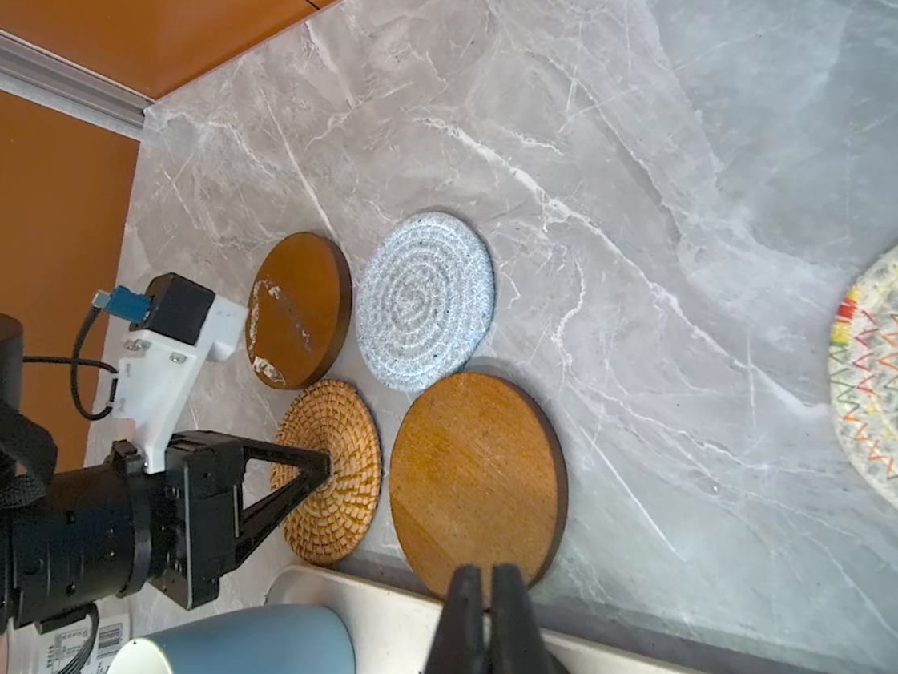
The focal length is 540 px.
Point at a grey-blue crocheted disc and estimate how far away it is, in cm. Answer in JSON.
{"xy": [426, 294], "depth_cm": 32.8}
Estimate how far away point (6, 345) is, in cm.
20.6
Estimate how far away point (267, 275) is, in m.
0.417
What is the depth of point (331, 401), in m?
0.359
